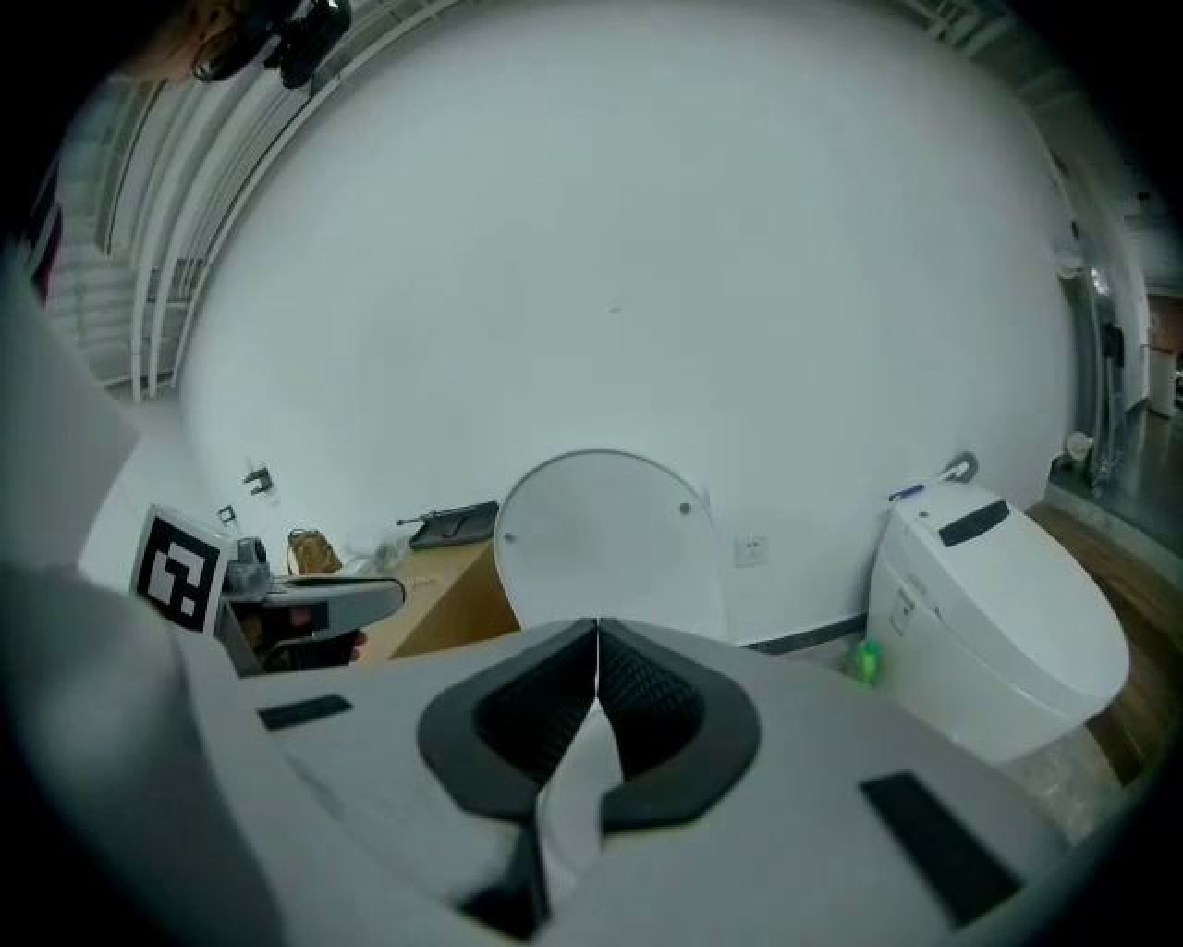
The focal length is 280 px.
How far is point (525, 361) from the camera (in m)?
0.568
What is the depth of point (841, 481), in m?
0.535
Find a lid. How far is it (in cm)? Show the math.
Location: (601, 533)
Edge pixels: (495, 534), (717, 548)
Size in pixels = √((717 − 495)² + (548 − 534)²) = 222 px
Physical size ≈ 34.6 cm
Depth = focal length × physical size / size in pixels = 280 × 34.6 / 222 = 43.6 cm
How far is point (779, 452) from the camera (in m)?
0.544
